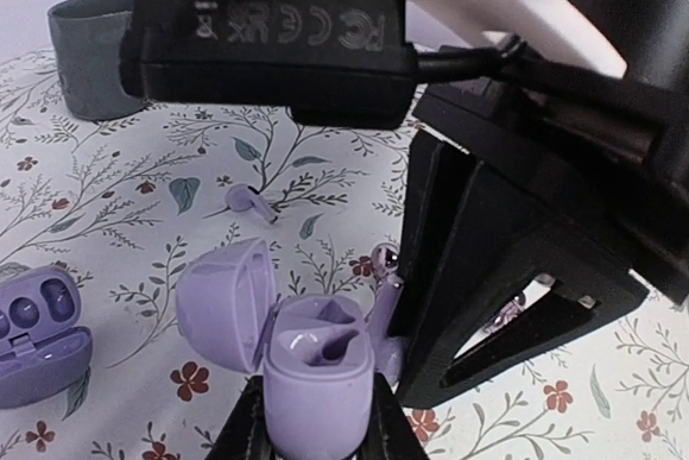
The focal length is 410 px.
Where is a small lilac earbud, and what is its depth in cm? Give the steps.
Pixel: (242, 197)
Endpoints: (226, 193), (271, 208)
Size in the image = √((271 - 226)² + (208 - 193)²) = 47 px
Real size ≈ 2.8 cm
Distance = focal length × real size / size in the image = 410 × 2.8 / 47 = 24.4 cm
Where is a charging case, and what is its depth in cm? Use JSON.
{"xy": [13, 326], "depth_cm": 12.4}
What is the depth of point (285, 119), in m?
0.322
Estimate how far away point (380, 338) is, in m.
0.119
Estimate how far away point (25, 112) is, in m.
0.289
